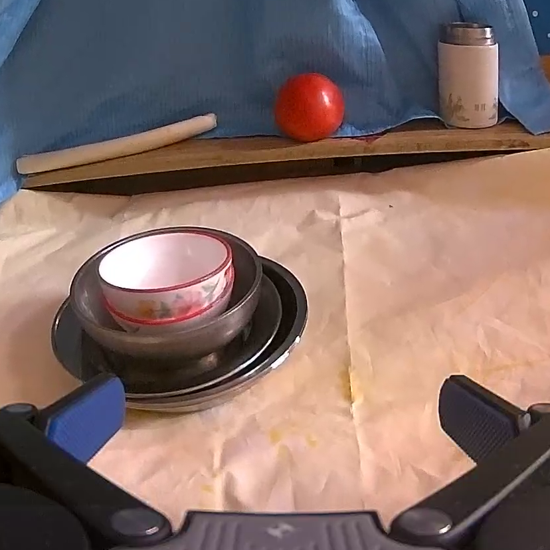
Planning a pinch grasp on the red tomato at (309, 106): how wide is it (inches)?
Just about 3.0 inches.
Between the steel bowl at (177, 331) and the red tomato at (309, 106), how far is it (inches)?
My estimate is 12.6 inches.
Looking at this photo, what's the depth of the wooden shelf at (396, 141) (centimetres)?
I'd estimate 48.7 centimetres.
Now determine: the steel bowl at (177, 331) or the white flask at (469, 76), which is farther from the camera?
The white flask is further away.
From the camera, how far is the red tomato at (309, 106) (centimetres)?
The red tomato at (309, 106) sits about 50.1 centimetres away.
